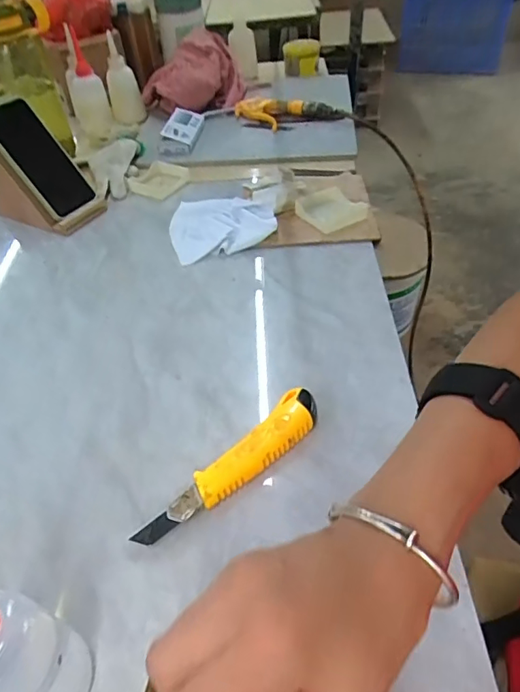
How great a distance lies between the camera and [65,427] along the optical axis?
48.0 centimetres

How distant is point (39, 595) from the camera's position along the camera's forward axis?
0.36 m

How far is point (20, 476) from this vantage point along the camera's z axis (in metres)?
0.44

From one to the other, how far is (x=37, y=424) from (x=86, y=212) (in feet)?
1.27

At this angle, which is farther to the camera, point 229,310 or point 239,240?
point 239,240

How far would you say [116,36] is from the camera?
106.3cm

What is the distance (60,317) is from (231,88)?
0.65 m

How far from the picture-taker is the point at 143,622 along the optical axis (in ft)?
1.13

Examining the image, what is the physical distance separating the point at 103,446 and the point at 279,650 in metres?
0.32

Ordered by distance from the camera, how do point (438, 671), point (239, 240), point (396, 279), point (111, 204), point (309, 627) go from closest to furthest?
point (309, 627), point (438, 671), point (239, 240), point (111, 204), point (396, 279)

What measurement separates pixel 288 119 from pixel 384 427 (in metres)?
0.70

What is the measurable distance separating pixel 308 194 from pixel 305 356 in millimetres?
298

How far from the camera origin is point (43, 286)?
651 mm

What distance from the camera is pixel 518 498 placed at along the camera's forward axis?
24.6 cm

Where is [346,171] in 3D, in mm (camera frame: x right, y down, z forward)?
(135, -273, 799)

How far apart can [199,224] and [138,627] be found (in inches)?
19.90

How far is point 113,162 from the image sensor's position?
0.83 m

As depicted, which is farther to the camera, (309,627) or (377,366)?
(377,366)

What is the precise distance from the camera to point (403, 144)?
237.4cm

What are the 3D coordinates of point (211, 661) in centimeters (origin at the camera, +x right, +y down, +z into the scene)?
(-1.8, 11.5, 18.6)

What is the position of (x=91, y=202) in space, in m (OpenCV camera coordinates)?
(-0.255, -0.218, 0.773)

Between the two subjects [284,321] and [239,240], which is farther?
[239,240]

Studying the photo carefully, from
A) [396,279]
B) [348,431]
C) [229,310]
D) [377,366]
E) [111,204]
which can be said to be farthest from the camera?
[396,279]
